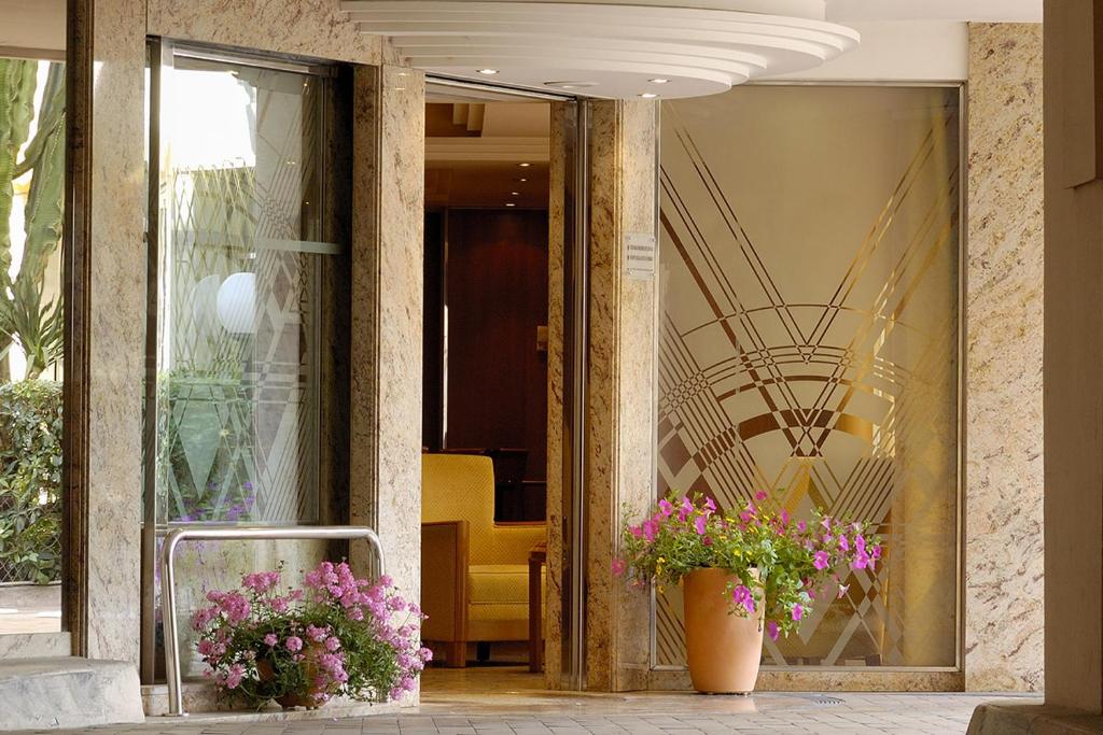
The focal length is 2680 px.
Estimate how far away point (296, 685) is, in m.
11.08
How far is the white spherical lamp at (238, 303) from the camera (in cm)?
1196.9
